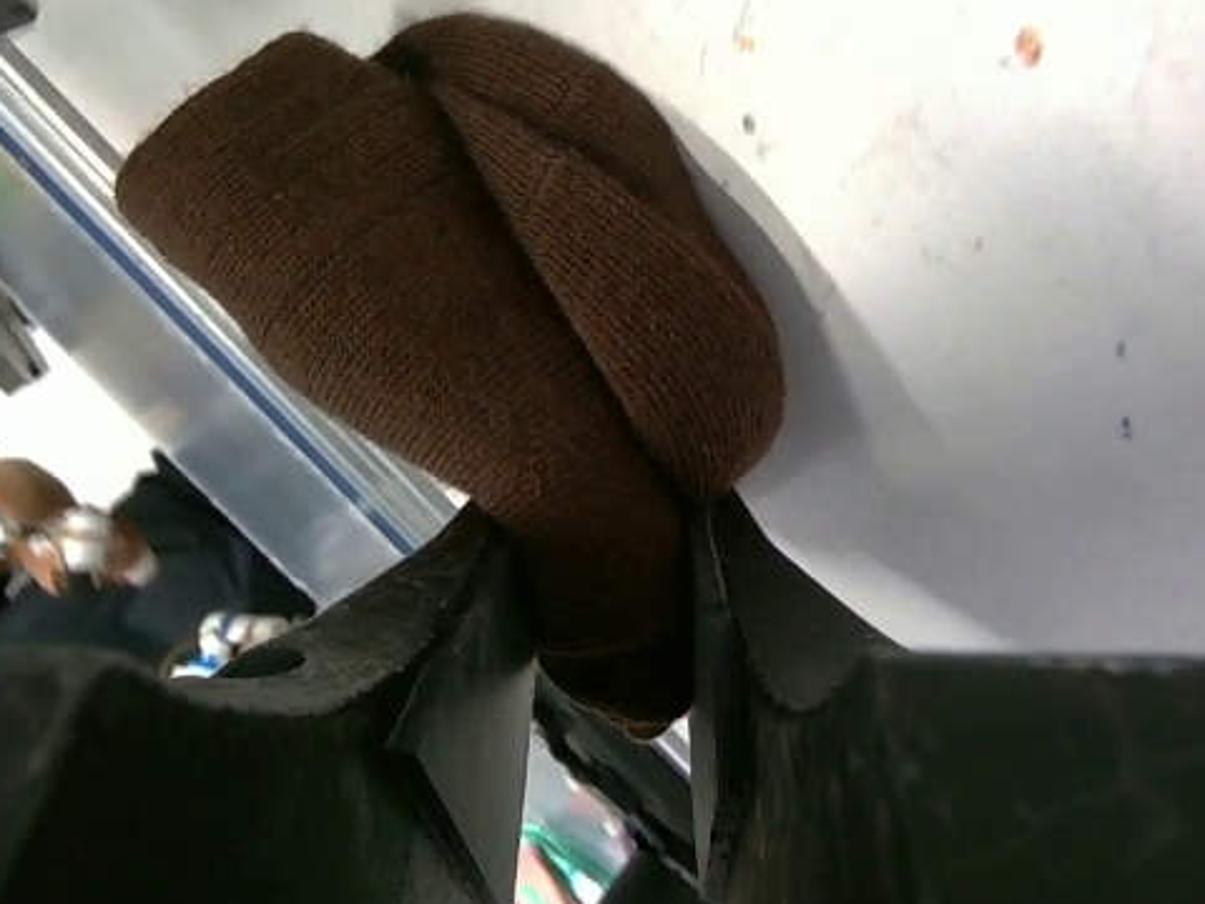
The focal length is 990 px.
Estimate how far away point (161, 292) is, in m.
0.341
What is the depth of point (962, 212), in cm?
8.9
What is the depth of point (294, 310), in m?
0.111
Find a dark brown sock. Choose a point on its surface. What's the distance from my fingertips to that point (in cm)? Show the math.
Where the fingertips would meet: at (615, 474), depth ≈ 14.9 cm
Dark brown sock: at (455, 232), depth ≈ 11.1 cm
Ahead = object depth - fingertip depth = 11.1 - 14.9 = -3.8 cm
Right of the fingertips ≈ -1.7 cm
Down from the fingertips ≈ -3.2 cm
Straight-line distance = √(ahead² + right² + down²) = √((-3.8)² + (-1.7)² + (-3.2)²) = 5.3 cm
